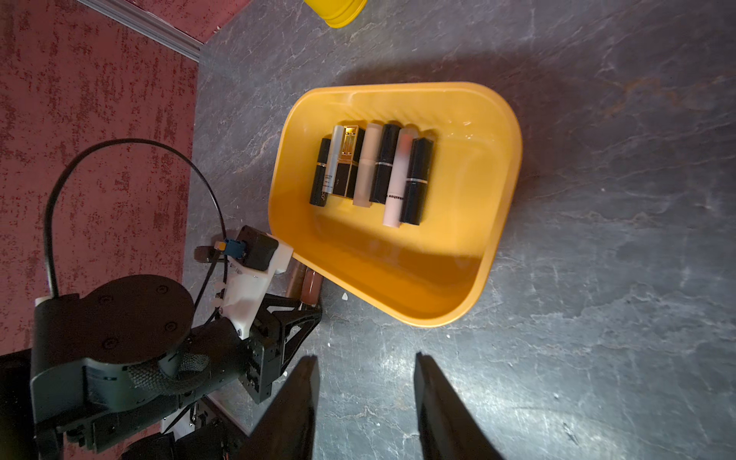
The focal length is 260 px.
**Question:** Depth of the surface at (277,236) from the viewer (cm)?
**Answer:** 29.4

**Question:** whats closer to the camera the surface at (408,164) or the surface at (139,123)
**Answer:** surface at (408,164)

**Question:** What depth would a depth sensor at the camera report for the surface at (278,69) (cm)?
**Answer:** 42.8

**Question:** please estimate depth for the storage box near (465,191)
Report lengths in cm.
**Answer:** 23.3

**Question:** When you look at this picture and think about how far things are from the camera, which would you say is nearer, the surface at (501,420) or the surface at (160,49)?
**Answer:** surface at (501,420)

